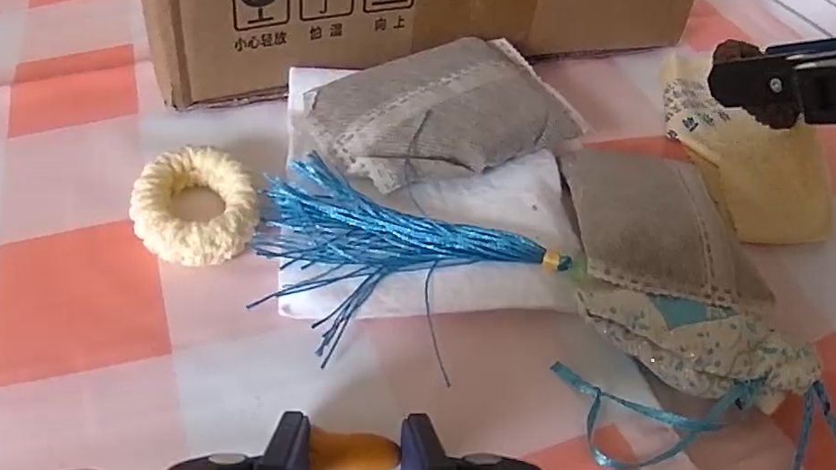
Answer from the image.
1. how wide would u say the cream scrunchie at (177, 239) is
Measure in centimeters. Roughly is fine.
4 centimeters
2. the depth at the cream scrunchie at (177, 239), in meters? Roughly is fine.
0.20 meters
